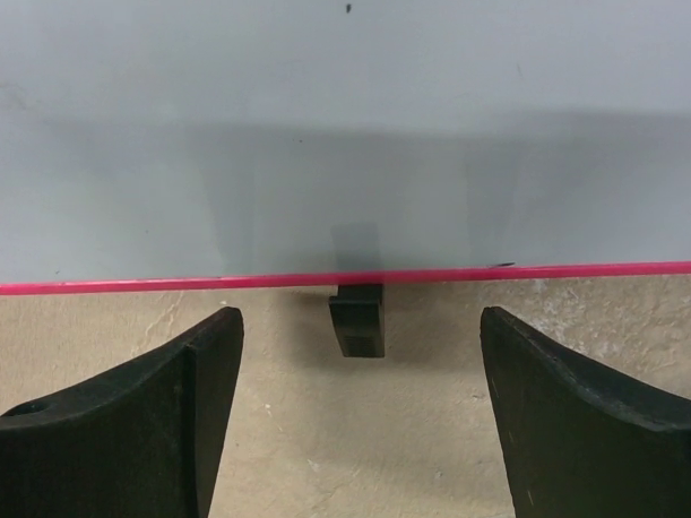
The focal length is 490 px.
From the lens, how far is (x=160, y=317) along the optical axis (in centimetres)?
17.6

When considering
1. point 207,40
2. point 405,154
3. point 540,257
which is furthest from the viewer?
point 540,257

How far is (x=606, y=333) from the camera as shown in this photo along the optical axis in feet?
0.535

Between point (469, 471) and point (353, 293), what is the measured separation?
9.0cm

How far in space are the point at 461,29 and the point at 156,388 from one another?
78mm

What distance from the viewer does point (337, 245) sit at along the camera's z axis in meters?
0.121

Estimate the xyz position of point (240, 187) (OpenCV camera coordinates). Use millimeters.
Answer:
(-21, -15, 101)

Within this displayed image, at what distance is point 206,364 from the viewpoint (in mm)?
114

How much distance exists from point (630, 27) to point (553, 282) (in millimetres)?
106

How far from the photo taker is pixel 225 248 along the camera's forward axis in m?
0.123

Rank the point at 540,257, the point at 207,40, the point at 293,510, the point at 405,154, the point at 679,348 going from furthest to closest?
the point at 293,510 → the point at 679,348 → the point at 540,257 → the point at 405,154 → the point at 207,40

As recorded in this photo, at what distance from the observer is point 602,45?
0.071 m

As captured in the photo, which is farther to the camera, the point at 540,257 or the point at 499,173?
the point at 540,257

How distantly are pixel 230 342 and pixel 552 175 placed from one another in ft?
0.297

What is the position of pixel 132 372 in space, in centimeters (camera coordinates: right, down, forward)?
(-4.0, 2.2, 9.5)

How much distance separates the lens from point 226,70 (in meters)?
0.076

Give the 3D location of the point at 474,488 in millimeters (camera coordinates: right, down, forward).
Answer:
(47, 83, 175)

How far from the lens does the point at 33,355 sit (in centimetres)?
18.3

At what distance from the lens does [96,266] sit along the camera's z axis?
0.132 meters

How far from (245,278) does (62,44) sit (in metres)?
0.075

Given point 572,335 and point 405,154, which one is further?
point 572,335

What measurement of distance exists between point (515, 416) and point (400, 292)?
0.205 feet
